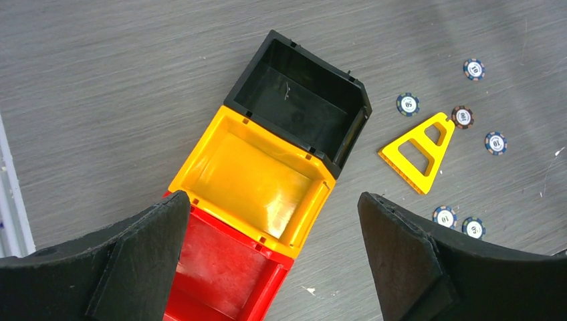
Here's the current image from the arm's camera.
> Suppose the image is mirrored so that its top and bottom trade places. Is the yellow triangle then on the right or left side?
Right
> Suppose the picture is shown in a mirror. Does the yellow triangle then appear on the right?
No
